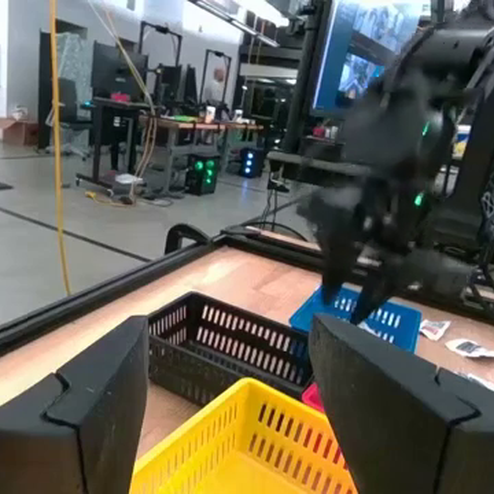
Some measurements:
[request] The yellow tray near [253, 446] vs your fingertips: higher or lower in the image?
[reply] lower
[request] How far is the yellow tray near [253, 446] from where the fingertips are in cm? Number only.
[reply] 24.7
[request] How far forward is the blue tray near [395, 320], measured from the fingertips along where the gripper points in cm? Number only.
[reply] 34.1
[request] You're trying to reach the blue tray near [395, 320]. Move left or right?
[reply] right
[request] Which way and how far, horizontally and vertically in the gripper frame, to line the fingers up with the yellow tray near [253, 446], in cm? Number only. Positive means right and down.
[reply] [3.9, 18.7]
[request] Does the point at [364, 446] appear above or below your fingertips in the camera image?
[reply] below
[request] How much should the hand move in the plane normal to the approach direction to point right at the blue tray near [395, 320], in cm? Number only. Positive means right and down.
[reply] [22.3, 18.4]
